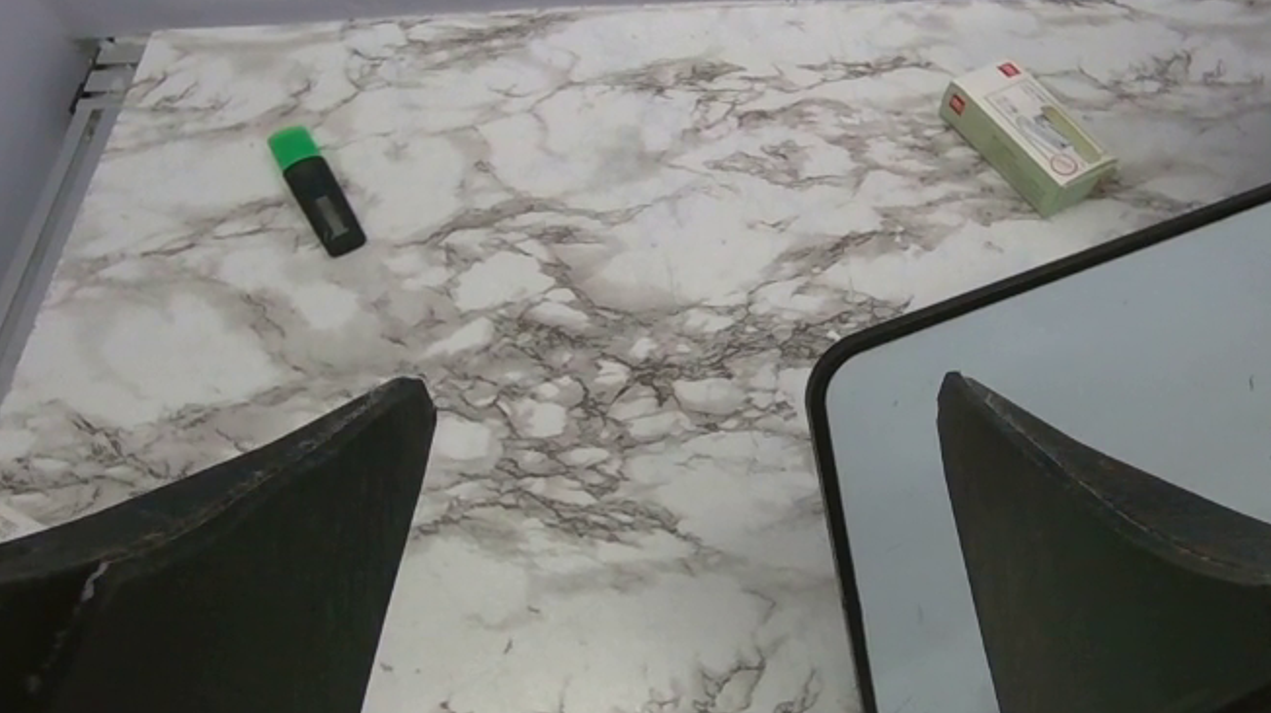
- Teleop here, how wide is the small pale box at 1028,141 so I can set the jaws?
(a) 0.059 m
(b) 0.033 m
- a
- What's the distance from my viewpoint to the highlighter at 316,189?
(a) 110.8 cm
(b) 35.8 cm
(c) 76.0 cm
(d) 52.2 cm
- d
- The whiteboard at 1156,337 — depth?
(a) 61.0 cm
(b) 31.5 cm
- b
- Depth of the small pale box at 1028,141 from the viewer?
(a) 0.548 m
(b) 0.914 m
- a
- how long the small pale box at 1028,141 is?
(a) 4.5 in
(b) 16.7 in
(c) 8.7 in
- a
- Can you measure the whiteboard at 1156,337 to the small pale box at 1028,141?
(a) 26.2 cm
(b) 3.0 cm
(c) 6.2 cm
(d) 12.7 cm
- a
